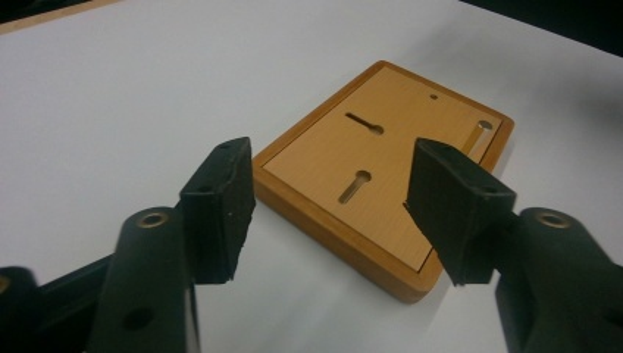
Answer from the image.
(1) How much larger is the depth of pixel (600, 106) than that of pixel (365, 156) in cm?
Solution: 11
